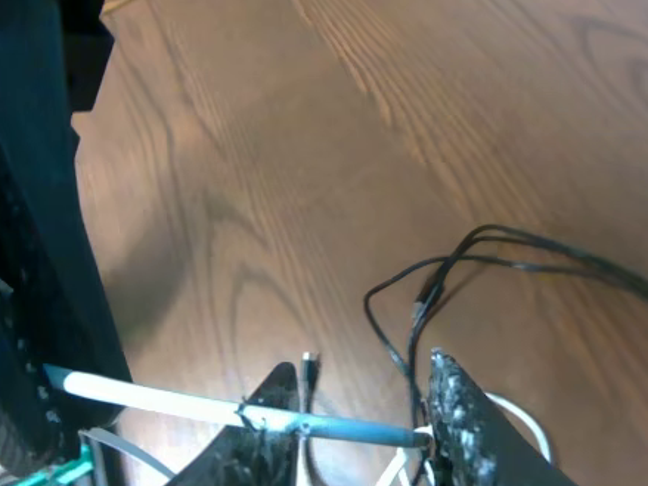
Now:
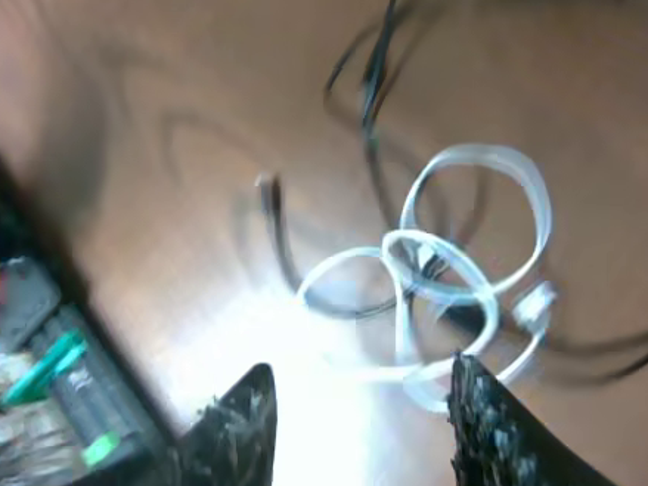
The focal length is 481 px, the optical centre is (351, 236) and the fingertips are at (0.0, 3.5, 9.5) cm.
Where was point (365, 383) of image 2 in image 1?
out of view
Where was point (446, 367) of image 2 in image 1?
out of view
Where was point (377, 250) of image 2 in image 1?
[396, 454]
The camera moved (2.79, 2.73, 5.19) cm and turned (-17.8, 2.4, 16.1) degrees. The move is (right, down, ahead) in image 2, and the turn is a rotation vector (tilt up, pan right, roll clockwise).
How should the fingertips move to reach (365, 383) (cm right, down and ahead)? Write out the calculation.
In image 1: out of view, so can't triangulate
Depth by eye ~ 35.2 cm
Right of the camera = (x - centre x) * depth / focal length = (365 - 351) * 35.2 / 481 = 1.0 cm
Down from the camera = (y - centre y) * depth / focal length = (383 - 236) * 35.2 / 481 = 10.8 cm
From the fingertips = (right, down, depth) - fingertips = (1.0, 10.8, 35.2) - (0.0, 3.5, 9.5) = (1.0, 7.3, 25.7) cm
Between the fingers? no
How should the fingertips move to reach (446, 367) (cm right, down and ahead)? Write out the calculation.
In image 1: out of view, so can't triangulate
Depth by eye ~ 33.7 cm
Right of the camera = (x - centre x) * depth / focal length = (446 - 351) * 33.7 / 481 = 6.7 cm
Down from the camera = (y - centre y) * depth / focal length = (367 - 236) * 33.7 / 481 = 9.2 cm
From the fingertips = (right, down, depth) - fingertips = (6.7, 9.2, 33.7) - (0.0, 3.5, 9.5) = (6.7, 5.7, 24.2) cm
Between the fingers? no
